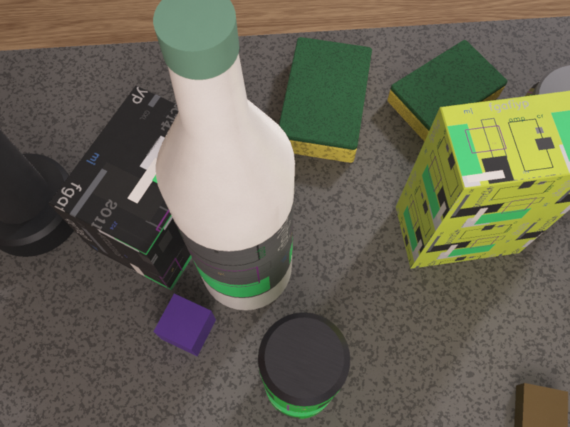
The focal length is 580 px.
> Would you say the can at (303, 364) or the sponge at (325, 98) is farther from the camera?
The sponge.
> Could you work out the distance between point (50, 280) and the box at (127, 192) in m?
0.133 m.
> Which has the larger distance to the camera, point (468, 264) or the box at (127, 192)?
Point (468, 264).
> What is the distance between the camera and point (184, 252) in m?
0.467 m.
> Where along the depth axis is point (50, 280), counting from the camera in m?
0.484 m.
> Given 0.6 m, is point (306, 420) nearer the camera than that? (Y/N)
Y.
